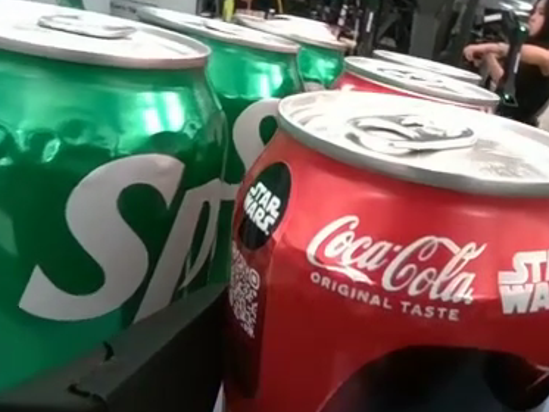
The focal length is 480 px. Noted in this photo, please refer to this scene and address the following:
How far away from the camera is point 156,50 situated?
10.0 centimetres

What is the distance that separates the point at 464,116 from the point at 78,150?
7.3 centimetres

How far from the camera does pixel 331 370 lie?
0.070 m

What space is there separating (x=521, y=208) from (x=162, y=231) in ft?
0.229

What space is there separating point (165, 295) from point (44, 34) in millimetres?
57

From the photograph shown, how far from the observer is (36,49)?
0.087 m

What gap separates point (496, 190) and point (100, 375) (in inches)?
2.35

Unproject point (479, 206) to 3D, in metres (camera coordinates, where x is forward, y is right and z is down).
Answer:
(0.063, 0.029, 0.000)

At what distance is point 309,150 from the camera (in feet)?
0.239

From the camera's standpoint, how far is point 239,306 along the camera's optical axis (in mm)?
82

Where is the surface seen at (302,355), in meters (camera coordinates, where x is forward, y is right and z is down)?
(0.072, 0.004, 0.023)

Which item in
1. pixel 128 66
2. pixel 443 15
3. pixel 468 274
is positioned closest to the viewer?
pixel 468 274

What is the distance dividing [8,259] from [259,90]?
8.5 cm

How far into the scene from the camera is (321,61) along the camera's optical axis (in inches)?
8.30

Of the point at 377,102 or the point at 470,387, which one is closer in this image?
the point at 470,387

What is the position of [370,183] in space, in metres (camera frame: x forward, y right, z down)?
(0.067, 0.014, -0.003)

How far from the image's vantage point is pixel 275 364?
0.250ft

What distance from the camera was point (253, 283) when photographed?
77 mm

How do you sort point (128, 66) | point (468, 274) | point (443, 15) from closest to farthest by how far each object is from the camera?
point (468, 274) < point (128, 66) < point (443, 15)

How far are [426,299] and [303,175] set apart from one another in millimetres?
26

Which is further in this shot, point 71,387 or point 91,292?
point 91,292

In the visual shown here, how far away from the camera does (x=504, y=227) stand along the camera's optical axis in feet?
0.209

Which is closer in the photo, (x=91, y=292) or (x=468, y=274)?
(x=468, y=274)
